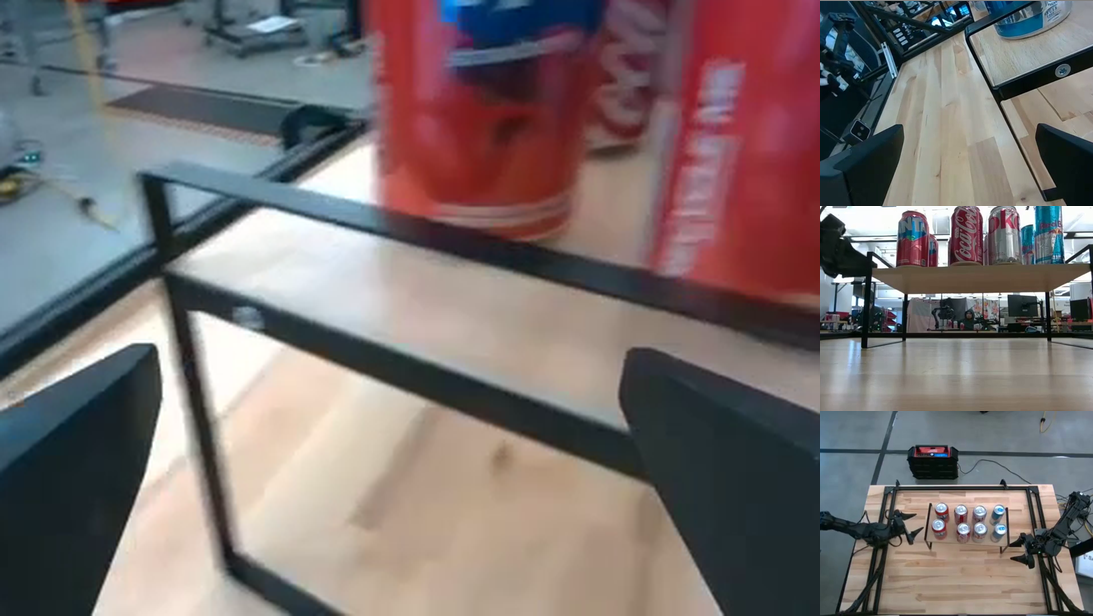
Operator: If the end effector wanted to touch the red-and-blue can at pixel (479, 55), how should it shift along each of its own axes? Roughly is fine.
Robot: 3 centimeters right, 5 centimeters up, 7 centimeters forward
